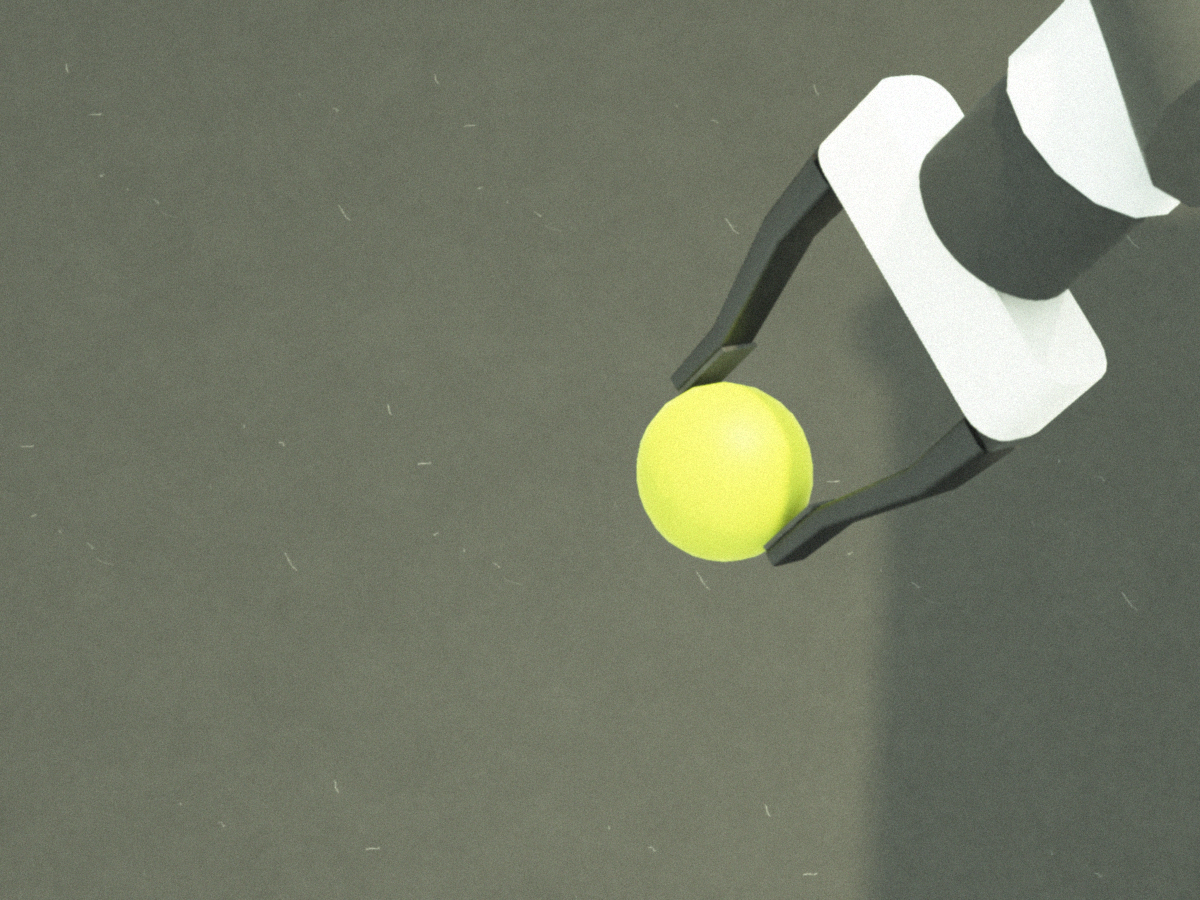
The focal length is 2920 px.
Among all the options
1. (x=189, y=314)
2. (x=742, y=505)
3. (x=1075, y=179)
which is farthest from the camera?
(x=189, y=314)

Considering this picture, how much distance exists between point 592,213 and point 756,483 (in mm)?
1346

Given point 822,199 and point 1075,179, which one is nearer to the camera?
point 1075,179

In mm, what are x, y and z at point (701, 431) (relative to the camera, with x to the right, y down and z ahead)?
(36, -6, 1024)

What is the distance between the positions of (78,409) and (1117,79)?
1551 mm

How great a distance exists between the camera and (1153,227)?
90.67 inches

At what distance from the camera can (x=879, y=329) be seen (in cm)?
227.8

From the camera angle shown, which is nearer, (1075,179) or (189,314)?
(1075,179)

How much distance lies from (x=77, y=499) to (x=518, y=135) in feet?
1.534

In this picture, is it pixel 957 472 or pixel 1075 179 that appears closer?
pixel 1075 179

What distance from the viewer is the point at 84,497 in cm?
226.1

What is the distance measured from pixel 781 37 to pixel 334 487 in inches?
21.27

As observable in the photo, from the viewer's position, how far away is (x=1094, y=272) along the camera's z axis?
228.8 cm

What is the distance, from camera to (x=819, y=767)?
210.8 centimetres

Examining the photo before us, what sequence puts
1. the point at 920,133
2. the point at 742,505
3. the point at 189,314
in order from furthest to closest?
the point at 189,314, the point at 742,505, the point at 920,133

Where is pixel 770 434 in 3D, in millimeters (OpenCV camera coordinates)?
(60, -5, 1025)

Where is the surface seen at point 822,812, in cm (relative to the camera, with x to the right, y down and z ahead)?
(15.9, 26.0, 209.2)

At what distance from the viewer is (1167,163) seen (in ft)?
2.782

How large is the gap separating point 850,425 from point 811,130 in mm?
275

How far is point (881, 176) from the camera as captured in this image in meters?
0.957

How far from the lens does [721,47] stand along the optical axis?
241.8cm

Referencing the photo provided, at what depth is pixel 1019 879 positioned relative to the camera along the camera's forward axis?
6.748 feet

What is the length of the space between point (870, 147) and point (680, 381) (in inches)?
5.35
